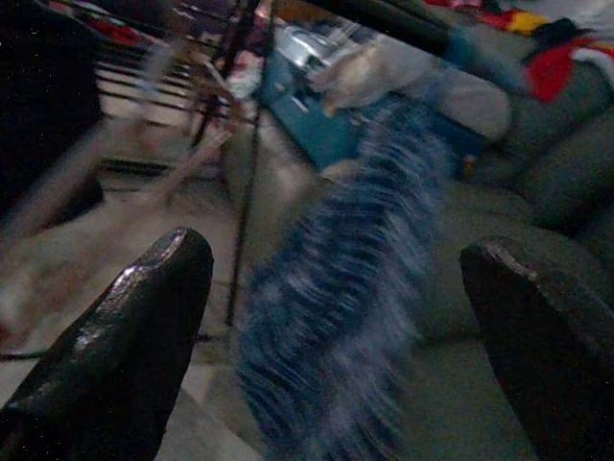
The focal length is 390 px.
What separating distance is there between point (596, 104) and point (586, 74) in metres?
0.071

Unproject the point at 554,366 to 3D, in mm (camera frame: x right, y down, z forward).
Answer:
(44, 25, 69)

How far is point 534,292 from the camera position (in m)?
0.073

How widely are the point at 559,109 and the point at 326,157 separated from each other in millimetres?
557

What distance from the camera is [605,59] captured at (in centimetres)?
86.4

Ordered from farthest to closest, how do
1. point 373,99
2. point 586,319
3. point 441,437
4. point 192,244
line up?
point 373,99
point 441,437
point 192,244
point 586,319

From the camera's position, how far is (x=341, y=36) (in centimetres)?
91.3

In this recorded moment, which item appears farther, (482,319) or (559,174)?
(559,174)

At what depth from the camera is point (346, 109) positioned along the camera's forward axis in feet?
2.674

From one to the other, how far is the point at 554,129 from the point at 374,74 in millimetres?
484

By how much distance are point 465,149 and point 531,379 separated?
2.895 feet

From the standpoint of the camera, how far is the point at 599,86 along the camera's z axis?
87.2 centimetres

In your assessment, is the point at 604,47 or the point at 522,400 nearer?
the point at 522,400

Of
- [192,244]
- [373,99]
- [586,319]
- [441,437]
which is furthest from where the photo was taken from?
[373,99]

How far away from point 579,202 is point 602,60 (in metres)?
0.318

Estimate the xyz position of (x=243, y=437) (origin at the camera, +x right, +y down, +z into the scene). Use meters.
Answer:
(-0.124, 0.416, 0.766)

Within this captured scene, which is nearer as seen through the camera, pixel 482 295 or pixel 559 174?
pixel 482 295

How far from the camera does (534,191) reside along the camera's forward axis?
0.907 metres

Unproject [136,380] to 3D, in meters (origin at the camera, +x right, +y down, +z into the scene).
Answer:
(-0.028, 0.025, 0.064)

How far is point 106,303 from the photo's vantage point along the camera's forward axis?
65mm

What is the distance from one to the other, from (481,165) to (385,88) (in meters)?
0.332

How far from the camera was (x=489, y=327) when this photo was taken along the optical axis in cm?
8.9

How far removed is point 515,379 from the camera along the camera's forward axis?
0.080 meters
